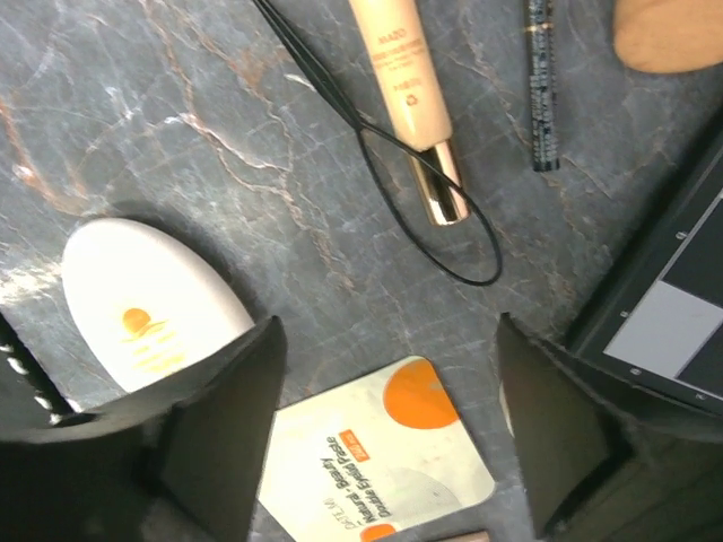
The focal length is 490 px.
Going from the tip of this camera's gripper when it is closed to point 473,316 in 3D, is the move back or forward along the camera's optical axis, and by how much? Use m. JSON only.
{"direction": "forward", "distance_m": 0.059}

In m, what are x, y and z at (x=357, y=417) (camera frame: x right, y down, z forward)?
(-0.001, 0.069, 0.229)

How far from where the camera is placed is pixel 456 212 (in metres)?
0.170

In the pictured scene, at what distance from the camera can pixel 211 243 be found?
7.74 inches

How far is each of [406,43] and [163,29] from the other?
81mm

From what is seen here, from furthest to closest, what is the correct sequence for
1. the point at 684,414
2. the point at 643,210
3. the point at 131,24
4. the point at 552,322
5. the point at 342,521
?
the point at 342,521
the point at 552,322
the point at 643,210
the point at 131,24
the point at 684,414

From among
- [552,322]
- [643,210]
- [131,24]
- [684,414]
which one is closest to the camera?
[684,414]

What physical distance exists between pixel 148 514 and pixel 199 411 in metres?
0.019

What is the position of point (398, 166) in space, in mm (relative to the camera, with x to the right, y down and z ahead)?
(14, -39, 182)

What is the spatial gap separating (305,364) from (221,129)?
0.342 feet

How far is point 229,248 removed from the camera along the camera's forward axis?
0.648 ft

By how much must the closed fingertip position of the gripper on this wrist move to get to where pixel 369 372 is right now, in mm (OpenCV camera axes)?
(-5, 28, 72)

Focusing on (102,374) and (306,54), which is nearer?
(306,54)

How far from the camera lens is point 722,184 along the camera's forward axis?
160mm

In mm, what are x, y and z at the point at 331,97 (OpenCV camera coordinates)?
(-10, -61, 172)

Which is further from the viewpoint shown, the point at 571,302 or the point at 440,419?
the point at 440,419

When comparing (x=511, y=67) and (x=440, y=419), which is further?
(x=440, y=419)

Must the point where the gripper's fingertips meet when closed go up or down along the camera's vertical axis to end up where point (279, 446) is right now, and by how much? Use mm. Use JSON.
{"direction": "down", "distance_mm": 67}

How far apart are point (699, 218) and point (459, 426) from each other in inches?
5.34

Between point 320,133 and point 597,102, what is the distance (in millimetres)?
100

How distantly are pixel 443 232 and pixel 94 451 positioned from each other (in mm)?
154

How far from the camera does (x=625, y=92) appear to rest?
16.8 cm

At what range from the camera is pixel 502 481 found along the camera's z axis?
24.9cm

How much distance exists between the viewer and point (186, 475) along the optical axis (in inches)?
3.12

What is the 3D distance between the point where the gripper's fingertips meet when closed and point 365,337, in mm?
66

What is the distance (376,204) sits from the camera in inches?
7.41

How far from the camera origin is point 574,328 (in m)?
0.200
